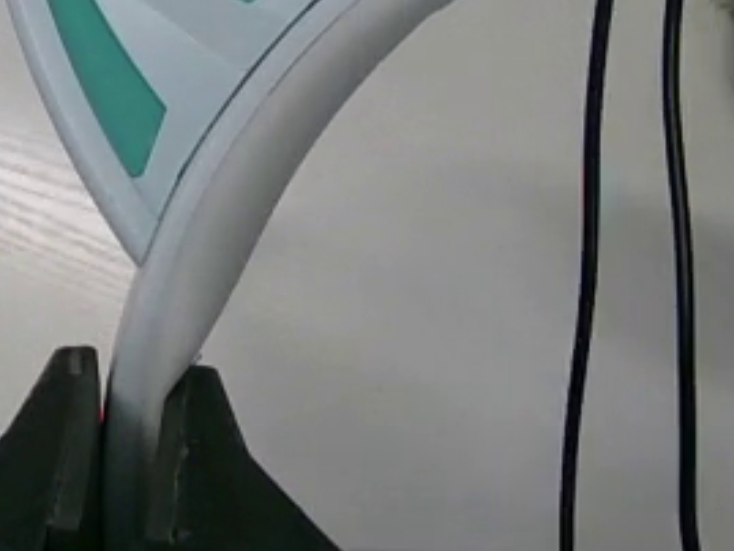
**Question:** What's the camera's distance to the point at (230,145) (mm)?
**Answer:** approximately 121 millimetres

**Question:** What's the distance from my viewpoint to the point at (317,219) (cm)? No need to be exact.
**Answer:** approximately 43 centimetres

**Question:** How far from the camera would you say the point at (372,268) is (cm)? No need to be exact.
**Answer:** approximately 44 centimetres

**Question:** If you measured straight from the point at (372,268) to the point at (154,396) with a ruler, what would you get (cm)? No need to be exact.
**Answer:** approximately 32 centimetres

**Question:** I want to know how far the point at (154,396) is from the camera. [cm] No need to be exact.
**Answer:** approximately 12 centimetres

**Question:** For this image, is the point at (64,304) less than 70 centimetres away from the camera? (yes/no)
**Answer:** yes

